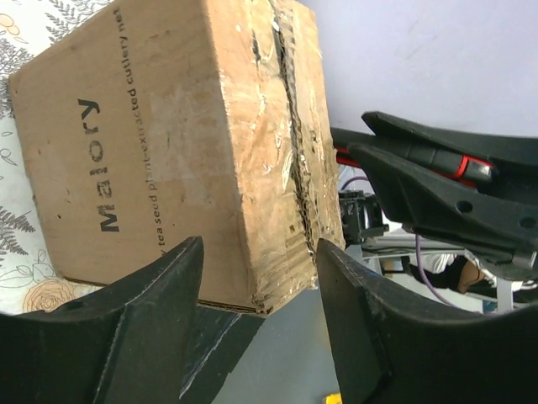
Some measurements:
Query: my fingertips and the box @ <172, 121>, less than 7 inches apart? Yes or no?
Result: yes
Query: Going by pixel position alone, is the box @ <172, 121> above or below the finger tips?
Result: above
